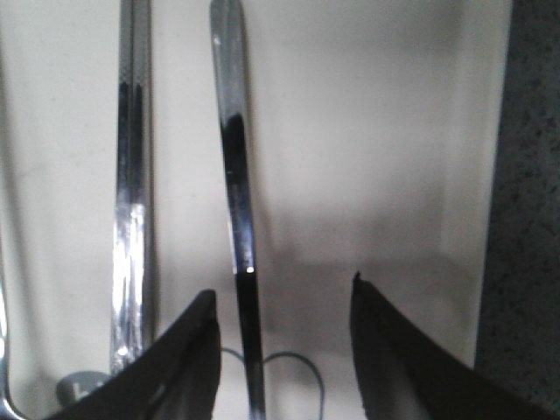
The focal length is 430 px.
Input: depth of the spot at (x=29, y=66)
Roughly is fine.
Output: About 5 in.
Input: Length of the straight line joining the spot at (x=144, y=237) and the spot at (x=556, y=282)? Roughly is fine.
Output: About 5 in.
Input: how far away is the spot at (x=556, y=282) from the camera in this shot
Roughly is fine.
Output: About 5 in.
Input: Estimate the distance that separates the spot at (x=544, y=304) and the spot at (x=538, y=52). Roughly is fine.
Output: About 3 in.
Input: So how far away from us is the spot at (x=235, y=172) in this picture? Roughly is fine.
Output: About 5 in.
Input: What's the distance to the spot at (x=544, y=304) from the camera position? Roughly is fine.
Output: About 5 in.
Input: What is the depth value of the spot at (x=538, y=52)? Roughly is fine.
Output: About 5 in.
Input: Estimate the distance from the camera to the spot at (x=144, y=237). Roughly is fine.
Output: About 5 in.
